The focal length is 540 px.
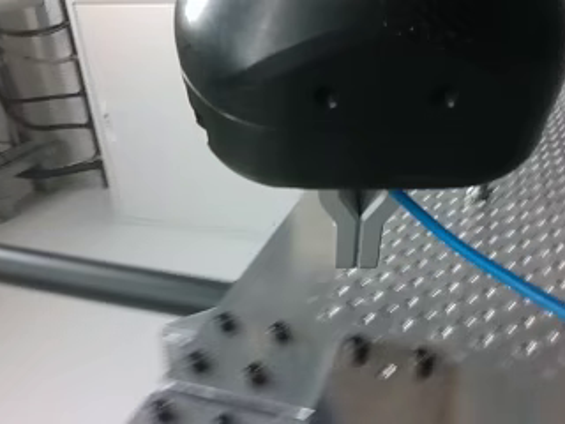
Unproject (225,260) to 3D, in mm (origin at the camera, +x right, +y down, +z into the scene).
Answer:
(-170, 144, 1601)

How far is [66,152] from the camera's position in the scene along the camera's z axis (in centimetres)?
207.7

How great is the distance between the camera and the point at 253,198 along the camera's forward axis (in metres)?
1.632

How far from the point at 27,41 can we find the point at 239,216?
949mm

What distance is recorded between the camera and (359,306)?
0.951 ft

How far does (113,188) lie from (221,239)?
16.01 inches

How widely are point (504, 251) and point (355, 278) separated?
3.93 inches

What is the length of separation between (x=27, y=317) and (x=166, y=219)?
1.690ft

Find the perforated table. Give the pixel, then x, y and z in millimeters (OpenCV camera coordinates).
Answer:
(555, 230), at (183, 12, 350)

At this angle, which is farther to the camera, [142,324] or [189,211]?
[189,211]

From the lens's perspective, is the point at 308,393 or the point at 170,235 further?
the point at 170,235

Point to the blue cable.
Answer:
(555, 306)

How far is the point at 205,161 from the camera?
1631 mm

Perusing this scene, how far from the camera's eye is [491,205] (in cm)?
38.6

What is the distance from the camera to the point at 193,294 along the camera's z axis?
361 millimetres

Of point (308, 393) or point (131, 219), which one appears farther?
point (131, 219)

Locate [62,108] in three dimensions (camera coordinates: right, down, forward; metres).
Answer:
(-0.777, -0.365, 1.978)

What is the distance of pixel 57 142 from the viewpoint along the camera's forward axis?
6.746 feet

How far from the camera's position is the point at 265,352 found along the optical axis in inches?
10.27
